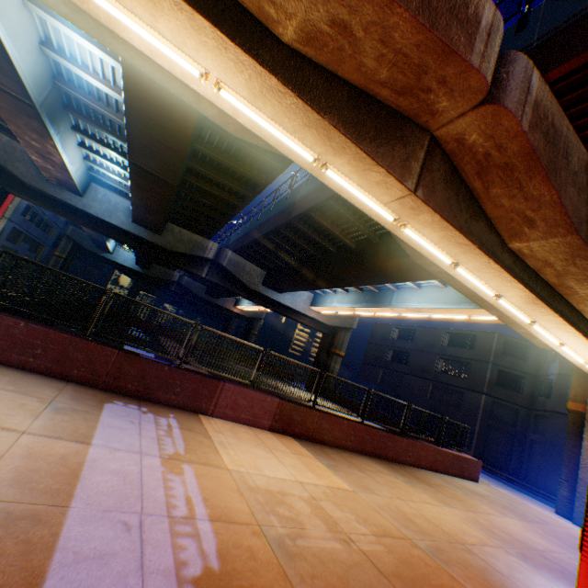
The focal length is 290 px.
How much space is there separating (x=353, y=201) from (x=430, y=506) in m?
7.75

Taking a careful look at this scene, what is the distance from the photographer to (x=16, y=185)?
65.6 ft

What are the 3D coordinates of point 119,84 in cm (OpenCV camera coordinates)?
(-640, -772, 1080)

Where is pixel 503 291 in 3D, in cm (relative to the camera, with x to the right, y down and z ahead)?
(628, -7, 880)

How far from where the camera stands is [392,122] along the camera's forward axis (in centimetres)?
595

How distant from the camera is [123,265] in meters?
45.4

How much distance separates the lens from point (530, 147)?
18.6ft

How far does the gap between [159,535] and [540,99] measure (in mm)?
9426

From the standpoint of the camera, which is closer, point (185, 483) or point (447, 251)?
point (185, 483)

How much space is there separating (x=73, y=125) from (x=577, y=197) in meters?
20.0

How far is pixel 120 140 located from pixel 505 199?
15759 millimetres

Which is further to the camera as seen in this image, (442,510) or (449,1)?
(442,510)

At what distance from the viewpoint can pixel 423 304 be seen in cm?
1739

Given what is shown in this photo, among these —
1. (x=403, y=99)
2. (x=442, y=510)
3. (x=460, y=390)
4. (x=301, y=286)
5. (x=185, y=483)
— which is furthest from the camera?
(x=460, y=390)

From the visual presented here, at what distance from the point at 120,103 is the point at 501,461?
119 ft

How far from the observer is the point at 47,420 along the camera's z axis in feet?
14.7

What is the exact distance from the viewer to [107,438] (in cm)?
460

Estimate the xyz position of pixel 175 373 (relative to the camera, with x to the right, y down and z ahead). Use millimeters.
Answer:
(-3046, 2051, 7586)

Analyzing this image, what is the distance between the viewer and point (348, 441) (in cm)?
1005

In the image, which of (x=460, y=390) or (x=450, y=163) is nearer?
(x=450, y=163)

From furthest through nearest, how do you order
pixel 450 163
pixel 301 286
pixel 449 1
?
1. pixel 301 286
2. pixel 450 163
3. pixel 449 1

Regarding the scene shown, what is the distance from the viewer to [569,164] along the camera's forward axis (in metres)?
6.40

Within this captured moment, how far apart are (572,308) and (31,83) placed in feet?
65.1
